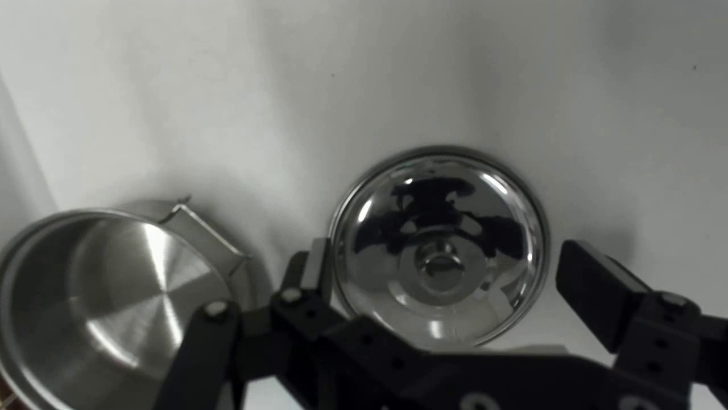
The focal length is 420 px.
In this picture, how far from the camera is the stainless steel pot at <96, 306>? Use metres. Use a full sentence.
The stainless steel pot at <96, 306> is at a depth of 0.188 m.
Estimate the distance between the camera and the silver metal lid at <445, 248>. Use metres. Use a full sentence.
The camera is separated from the silver metal lid at <445, 248> by 0.178 m.
